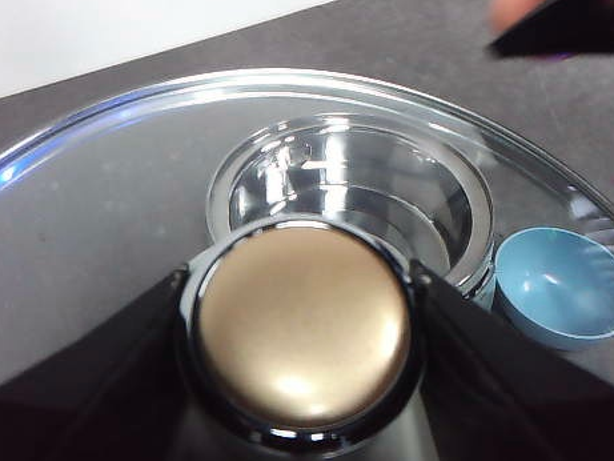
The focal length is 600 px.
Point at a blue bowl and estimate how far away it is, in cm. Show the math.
Position in the image: (566, 292)
Endpoints: (566, 231), (566, 349)
Size in the image = 349 − 231 = 118 px
Actual size ≈ 10.6 cm
Distance = focal length × actual size / size in the image = 600 × 10.6 / 118 = 53.9 cm
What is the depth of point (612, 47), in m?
0.34
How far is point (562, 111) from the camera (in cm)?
77.7
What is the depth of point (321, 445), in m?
0.09
